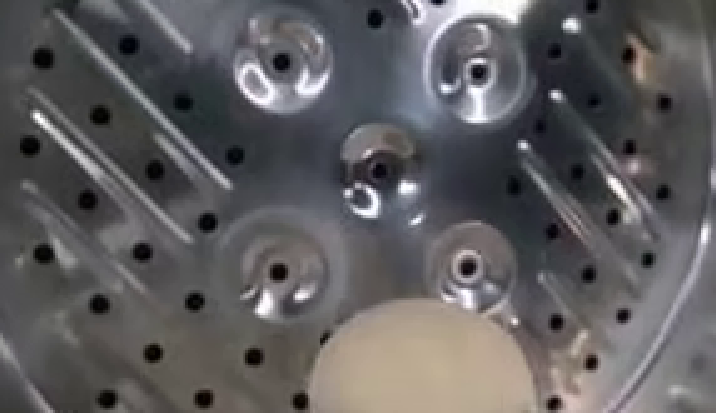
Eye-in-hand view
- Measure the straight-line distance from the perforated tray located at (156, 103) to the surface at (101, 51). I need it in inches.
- About 0.9 in.
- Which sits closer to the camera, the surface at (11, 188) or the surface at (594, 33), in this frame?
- The surface at (11, 188).
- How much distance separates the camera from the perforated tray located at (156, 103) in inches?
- About 10.9 in.
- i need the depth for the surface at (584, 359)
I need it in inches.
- About 12.9 in.
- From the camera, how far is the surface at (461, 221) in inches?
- About 12.1 in.
